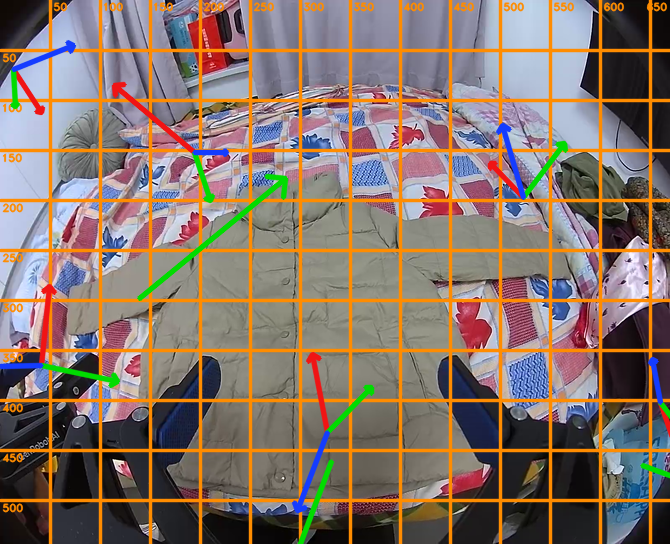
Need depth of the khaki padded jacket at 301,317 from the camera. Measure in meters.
0.426 m
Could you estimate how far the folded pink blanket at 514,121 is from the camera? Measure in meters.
0.628 m
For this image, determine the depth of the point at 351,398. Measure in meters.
0.343 m
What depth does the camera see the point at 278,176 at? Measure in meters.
0.636 m
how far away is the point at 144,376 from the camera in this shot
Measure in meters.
0.365 m
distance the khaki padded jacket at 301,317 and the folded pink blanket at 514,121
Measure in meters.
1.028 m
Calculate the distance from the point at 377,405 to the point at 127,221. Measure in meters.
0.804 m
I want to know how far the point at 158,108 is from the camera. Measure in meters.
0.794 m
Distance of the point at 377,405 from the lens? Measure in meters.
0.333 m
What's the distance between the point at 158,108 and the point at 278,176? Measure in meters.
0.871 m
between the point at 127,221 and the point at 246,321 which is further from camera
the point at 127,221
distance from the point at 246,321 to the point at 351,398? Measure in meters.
0.216 m
